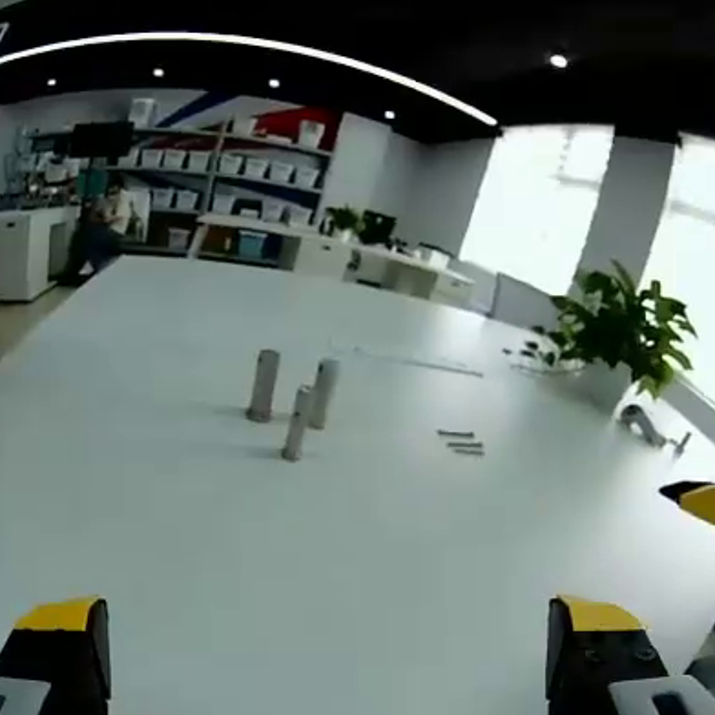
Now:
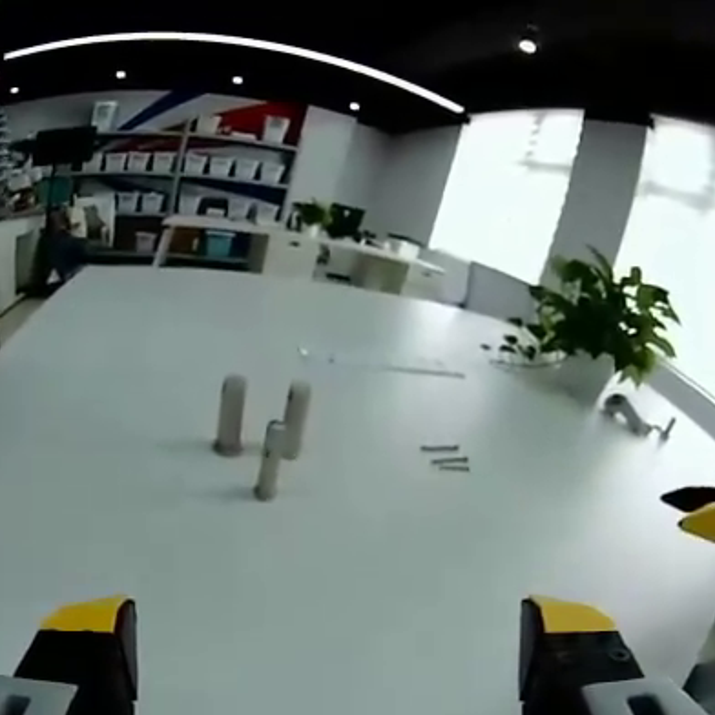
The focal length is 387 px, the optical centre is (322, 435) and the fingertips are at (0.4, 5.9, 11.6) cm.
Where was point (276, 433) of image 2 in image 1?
[305, 395]
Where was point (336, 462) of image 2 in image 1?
[359, 436]
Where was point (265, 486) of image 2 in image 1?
[292, 448]
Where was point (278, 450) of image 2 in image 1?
[306, 416]
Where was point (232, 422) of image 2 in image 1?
[265, 390]
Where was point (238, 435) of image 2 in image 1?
[269, 403]
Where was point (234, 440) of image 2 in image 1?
[265, 408]
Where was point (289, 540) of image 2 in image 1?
[311, 497]
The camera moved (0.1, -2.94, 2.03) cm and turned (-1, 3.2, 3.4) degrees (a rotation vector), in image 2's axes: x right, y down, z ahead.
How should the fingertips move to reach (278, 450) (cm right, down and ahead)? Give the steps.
In image 1: (306, 416)
Lens distortion: small
Without the rotation = (306, 416) rotated by (1, -3.2, -3.4) degrees = (283, 411)
Parallax in y = 411 - 450 = -39 px
Pixels from centre = 411 - 435 = -24 px
Depth = (focal length × move down - pixels from centre × move ahead) / parallax = (387 × (-2.94) - (-24) × 2.03) / (-39) = (-1137.78 - (-48.72)) / (-39) = -1089.06 / (-39) = 27.9 cm
Right of the camera = (x - centre x) × depth / focal length = (278 - 322) × 27.9 / 387 = -3.2 cm
Down from the camera = (y - centre y) × depth / focal length = (450 - 435) × 27.9 / 387 = 1.1 cm
From the fingertips = (right, down, depth) - fingertips = (-3.2, 1.1, 27.9) - (0.4, 5.9, 11.6) = (-3.6, -4.8, 16.3) cm
Between the fingers? no
